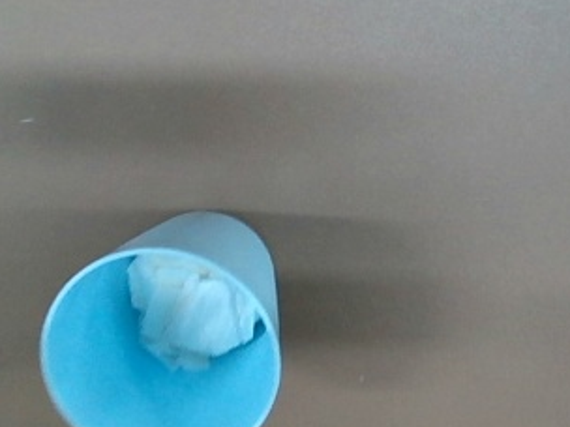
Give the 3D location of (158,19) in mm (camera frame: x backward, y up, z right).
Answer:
(-283, 75, -49)

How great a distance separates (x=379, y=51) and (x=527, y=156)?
0.238 ft

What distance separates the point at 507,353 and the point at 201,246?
14.7 centimetres

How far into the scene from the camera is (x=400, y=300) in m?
0.306

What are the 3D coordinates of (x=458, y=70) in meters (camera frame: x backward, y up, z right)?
(-0.277, 0.056, 0.068)

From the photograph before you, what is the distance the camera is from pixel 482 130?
0.928 feet

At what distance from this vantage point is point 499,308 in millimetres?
303

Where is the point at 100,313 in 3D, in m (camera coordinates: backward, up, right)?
(-0.283, -0.038, -0.070)

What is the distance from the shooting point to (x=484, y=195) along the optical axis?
29.0cm

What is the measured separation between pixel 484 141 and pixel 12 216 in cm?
19.8

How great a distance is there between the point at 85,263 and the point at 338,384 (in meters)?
0.121

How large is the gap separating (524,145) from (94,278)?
17.3cm

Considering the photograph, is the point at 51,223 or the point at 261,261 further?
the point at 51,223

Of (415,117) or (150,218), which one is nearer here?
(415,117)

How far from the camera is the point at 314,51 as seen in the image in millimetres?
281

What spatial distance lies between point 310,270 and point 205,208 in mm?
51

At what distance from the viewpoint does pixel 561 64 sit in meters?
0.273

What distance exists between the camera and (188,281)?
0.948ft

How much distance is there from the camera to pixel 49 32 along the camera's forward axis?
289 mm

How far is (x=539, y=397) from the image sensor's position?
1.025 ft

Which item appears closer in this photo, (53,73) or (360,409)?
(53,73)
